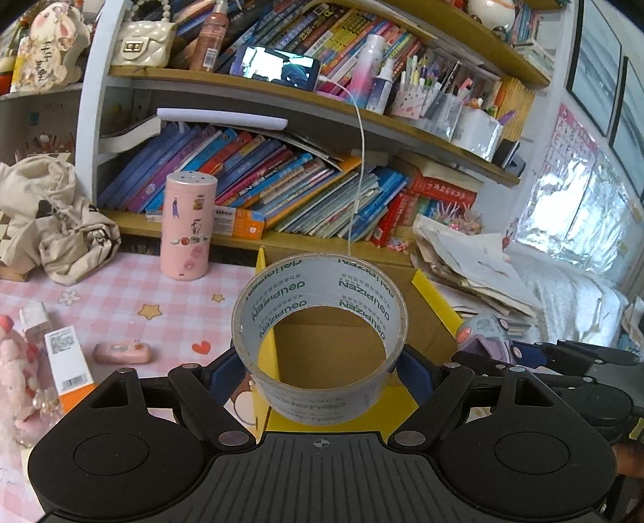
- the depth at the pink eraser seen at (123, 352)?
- I'd estimate 27.9 cm.
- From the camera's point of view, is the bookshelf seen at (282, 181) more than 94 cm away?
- No.
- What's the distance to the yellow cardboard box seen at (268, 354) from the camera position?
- 23.3 cm or so.
